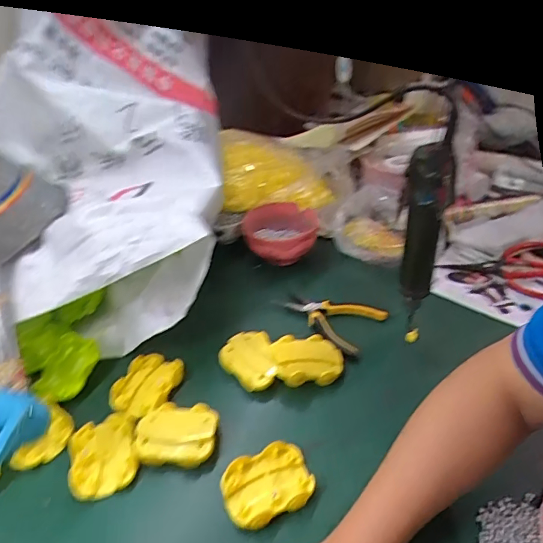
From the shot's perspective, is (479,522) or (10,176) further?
(10,176)

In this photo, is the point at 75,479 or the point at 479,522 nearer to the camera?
the point at 479,522

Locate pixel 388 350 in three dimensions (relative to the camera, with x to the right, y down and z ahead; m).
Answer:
(0.154, 0.103, 0.598)

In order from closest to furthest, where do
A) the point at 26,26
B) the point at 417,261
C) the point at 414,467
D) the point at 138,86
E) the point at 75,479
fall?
the point at 414,467 → the point at 75,479 → the point at 417,261 → the point at 26,26 → the point at 138,86

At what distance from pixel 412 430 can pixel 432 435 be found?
0.021 m

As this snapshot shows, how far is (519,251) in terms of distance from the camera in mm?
713

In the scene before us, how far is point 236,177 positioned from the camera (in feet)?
2.623

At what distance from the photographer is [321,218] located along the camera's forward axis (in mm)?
816

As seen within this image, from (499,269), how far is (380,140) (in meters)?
0.336

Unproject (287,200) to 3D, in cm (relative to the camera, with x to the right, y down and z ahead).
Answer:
(2.9, -12.7, 82.4)

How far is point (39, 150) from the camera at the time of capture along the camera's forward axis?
71.6 cm

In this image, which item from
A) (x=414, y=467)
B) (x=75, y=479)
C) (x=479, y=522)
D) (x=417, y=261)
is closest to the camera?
(x=414, y=467)

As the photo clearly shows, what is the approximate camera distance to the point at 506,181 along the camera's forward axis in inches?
37.44

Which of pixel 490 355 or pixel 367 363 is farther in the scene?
pixel 367 363

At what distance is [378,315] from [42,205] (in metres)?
0.471

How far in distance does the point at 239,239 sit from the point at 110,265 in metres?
0.305

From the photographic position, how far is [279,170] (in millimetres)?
832

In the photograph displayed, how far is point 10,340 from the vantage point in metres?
0.533

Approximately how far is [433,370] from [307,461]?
0.681 ft

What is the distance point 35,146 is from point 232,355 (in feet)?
1.495

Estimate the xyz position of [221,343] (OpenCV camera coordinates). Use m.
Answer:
(-0.066, 0.097, 0.613)

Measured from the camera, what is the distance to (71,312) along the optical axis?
621 millimetres

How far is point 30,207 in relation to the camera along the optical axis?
1.908 ft
